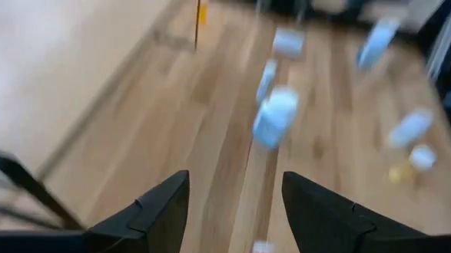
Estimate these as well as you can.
To drag a selection box from the center of the white cap at (424,156) to the center of the white bottle at (279,107) in top-origin pixel coordinates, would the y displacement be negative or positive?
negative
Taking horizontal pixel position as a number rising toward the right, does the white bottle at (279,107) score lower than the white cap at (424,156)?
yes
If I'm facing the camera, should I look to my left or right of the white bottle at (279,107) to find the white cap at (424,156)?
left
After a quarter turn clockwise of the image, which of the white bottle at (279,107) or the white cap at (424,156) lies closer to the right edge?
the white bottle
